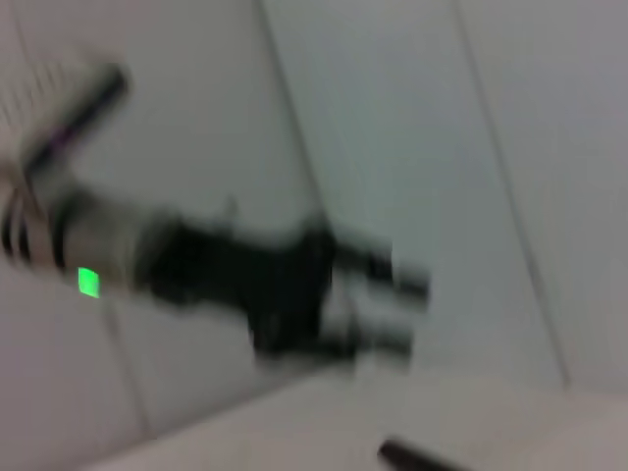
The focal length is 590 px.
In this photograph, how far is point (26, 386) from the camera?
28.89 inches

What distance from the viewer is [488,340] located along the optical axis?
2.216ft

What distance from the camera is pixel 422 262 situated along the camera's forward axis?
73.6 centimetres

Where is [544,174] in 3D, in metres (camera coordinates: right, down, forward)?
(0.216, -0.061, 0.580)

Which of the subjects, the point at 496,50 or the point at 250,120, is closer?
the point at 496,50

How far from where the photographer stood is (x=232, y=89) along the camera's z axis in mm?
887

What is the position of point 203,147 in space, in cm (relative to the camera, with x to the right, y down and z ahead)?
(-17.1, -13.1, 86.9)

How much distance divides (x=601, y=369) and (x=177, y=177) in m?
0.59

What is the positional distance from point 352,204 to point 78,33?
1.454 feet

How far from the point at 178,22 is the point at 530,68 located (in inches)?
20.66

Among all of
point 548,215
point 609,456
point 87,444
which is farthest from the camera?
point 87,444

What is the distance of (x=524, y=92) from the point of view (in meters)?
0.58

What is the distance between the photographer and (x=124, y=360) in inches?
30.19

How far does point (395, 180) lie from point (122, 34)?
0.44m

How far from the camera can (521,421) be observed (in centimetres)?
54.8

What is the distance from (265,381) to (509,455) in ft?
1.37

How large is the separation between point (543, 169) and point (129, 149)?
550 mm

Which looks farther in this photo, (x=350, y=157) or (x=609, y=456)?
(x=350, y=157)

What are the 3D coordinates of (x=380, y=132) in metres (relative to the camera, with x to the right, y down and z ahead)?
(0.074, -0.131, 0.745)

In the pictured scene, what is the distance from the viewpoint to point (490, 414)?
0.58m

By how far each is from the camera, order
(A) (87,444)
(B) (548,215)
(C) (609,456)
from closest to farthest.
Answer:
(C) (609,456), (B) (548,215), (A) (87,444)

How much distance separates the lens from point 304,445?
0.60 meters

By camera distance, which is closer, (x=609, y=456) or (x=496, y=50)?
(x=609, y=456)
